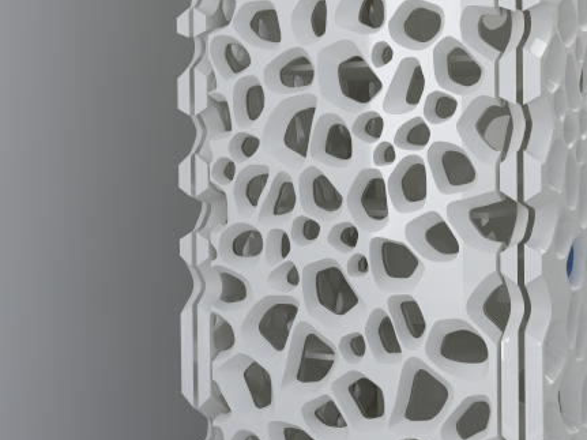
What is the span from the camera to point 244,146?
410cm

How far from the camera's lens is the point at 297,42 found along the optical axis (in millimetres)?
3896

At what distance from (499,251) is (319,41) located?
0.86m

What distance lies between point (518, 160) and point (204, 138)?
3.83ft

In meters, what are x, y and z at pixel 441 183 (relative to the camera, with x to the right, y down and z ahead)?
(0.44, -0.11, 3.71)

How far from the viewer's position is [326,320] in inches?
154

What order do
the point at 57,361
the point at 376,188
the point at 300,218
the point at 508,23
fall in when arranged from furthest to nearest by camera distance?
the point at 57,361, the point at 376,188, the point at 508,23, the point at 300,218

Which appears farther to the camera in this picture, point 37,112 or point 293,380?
point 37,112

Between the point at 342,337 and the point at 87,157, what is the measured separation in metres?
1.88

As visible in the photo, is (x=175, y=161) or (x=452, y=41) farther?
(x=175, y=161)

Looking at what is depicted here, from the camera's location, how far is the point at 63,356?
518 cm

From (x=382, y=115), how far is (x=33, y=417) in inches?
86.0

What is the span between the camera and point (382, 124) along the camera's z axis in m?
4.80

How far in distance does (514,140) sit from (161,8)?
2577mm

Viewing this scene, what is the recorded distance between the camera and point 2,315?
15.9 feet

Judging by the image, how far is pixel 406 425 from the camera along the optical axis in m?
3.82

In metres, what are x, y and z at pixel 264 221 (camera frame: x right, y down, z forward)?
(-0.10, 0.00, 4.01)

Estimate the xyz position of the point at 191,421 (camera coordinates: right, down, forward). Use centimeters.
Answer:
(-51, 101, 605)

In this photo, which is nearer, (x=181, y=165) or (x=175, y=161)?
(x=181, y=165)

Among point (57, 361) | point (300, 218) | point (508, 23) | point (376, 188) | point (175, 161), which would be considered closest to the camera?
point (300, 218)

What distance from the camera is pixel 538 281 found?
3577 millimetres

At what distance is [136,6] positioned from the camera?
5579 millimetres

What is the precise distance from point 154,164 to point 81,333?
0.93m
